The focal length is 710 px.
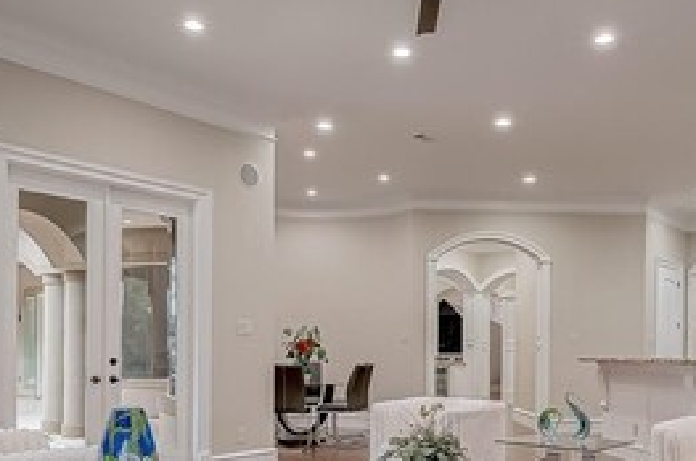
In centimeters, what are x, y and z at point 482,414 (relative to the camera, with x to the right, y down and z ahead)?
(97, 133, 487)

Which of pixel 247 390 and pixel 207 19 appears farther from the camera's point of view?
pixel 247 390

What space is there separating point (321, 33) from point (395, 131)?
212 centimetres

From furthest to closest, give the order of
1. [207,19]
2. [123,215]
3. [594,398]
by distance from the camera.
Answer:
[594,398] > [123,215] > [207,19]

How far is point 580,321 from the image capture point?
9.01m

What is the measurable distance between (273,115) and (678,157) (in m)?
4.15

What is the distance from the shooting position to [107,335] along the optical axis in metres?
5.21

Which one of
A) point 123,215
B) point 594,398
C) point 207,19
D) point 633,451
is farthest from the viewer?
point 594,398

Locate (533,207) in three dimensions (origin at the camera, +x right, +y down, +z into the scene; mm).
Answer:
(2453, -230, 9321)

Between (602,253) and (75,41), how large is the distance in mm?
6764

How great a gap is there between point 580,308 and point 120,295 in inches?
238

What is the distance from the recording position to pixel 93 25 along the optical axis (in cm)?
474

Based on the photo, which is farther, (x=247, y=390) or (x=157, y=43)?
(x=247, y=390)

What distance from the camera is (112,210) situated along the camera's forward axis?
541 centimetres

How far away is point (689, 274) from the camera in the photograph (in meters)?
10.5

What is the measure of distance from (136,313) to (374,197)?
458cm

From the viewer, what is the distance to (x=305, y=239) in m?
10.1

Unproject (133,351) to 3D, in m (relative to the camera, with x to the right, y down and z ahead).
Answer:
(-1.62, 0.95, 5.38)

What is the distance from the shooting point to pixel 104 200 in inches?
212

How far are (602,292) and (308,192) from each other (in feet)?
13.2

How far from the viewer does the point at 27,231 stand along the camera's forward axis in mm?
4975

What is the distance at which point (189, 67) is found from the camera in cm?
534

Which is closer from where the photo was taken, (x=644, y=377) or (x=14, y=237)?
(x=14, y=237)
